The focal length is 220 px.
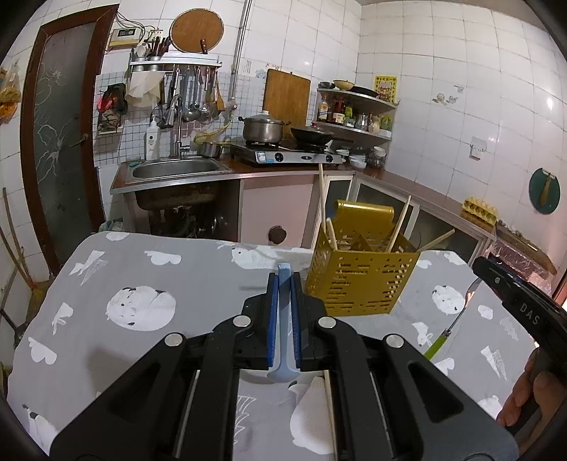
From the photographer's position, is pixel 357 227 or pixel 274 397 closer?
pixel 274 397

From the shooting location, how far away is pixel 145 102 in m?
0.91

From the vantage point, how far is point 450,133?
1.29 m

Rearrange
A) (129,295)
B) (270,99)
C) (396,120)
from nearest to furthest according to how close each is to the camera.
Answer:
1. (129,295)
2. (270,99)
3. (396,120)

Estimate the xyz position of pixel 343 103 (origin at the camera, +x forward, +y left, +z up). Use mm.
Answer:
(1691, -536, 1100)

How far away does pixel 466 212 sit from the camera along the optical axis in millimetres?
1106

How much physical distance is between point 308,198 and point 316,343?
141.6 centimetres

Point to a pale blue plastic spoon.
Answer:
[282, 340]

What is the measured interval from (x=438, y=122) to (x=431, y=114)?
0.10 meters

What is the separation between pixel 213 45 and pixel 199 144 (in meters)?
0.72

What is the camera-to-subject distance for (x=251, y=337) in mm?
68

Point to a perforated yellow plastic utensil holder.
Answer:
[358, 284]

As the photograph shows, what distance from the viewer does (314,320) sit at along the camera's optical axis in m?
0.08

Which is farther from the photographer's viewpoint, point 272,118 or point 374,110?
point 374,110

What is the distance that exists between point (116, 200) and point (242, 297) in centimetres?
135.0

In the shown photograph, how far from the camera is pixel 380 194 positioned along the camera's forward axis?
142.0cm

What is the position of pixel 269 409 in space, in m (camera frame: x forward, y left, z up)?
(0.182, 0.016, -0.206)

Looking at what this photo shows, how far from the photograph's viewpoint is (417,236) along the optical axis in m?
1.26

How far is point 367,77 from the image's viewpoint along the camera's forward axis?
175.6 cm
